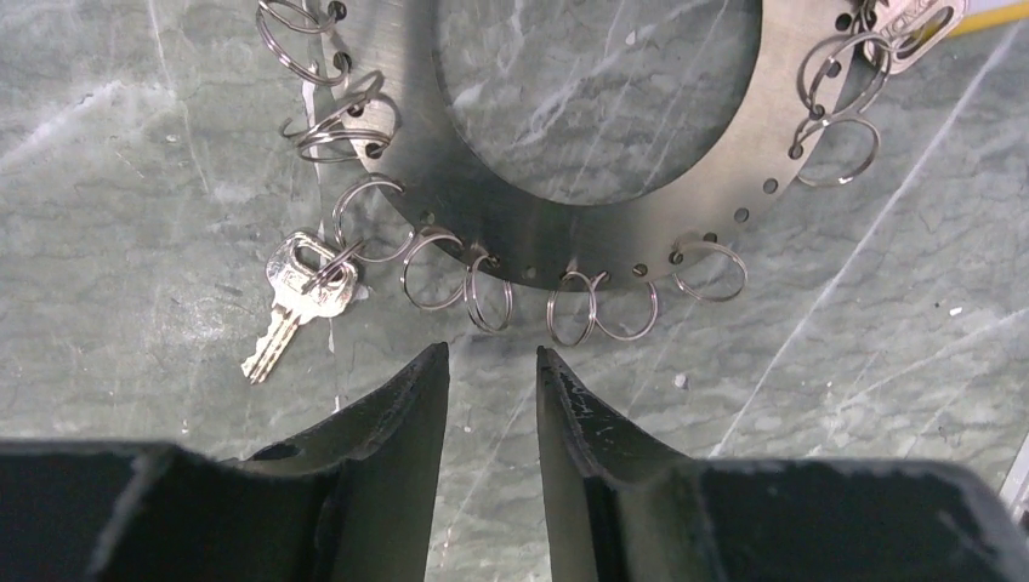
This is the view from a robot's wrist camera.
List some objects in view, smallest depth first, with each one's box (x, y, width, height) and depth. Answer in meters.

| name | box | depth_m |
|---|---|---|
| metal key ring | [279, 82, 103, 64] | 0.136 |
| metal key ring | [297, 129, 95, 35] | 0.141 |
| metal key ring | [802, 32, 94, 86] | 0.145 |
| metal key ring | [301, 239, 63, 54] | 0.153 |
| metal ring plate | [336, 0, 516, 290] | 0.154 |
| silver key | [241, 230, 117, 154] | 0.157 |
| metal key ring | [464, 253, 49, 82] | 0.164 |

